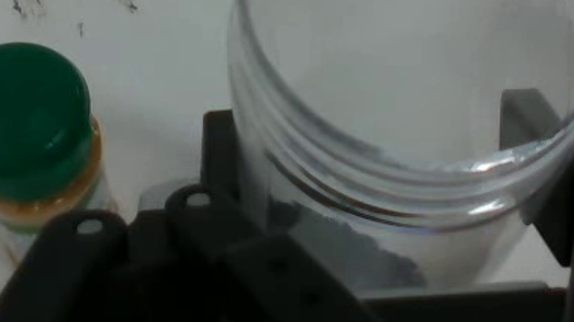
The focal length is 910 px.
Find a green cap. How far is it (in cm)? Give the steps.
Position in the image: (12, 112)
Edges: (15, 43), (15, 200)
Size in pixels = 200 − 43 = 157 px
Physical size ≈ 3.9 cm
Depth = focal length × physical size ÷ size in pixels = 910 × 3.9 ÷ 157 = 22.6 cm
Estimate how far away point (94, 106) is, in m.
0.34
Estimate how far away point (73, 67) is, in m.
0.23
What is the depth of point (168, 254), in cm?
13.8
